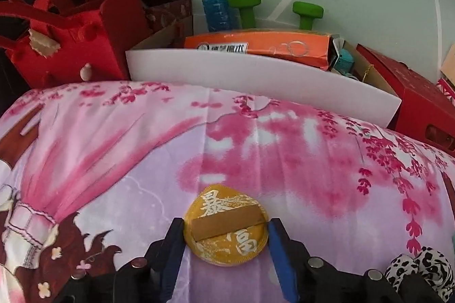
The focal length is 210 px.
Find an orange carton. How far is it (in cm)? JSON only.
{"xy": [260, 43], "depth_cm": 23.8}
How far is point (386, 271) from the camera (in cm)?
11.0
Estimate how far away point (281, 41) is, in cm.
22.4
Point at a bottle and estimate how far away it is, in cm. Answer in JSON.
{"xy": [216, 4], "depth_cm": 36.4}
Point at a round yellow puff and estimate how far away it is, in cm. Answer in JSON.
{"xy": [226, 227], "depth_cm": 11.5}
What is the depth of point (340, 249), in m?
0.123
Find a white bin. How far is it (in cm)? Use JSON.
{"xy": [260, 79], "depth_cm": 24.2}
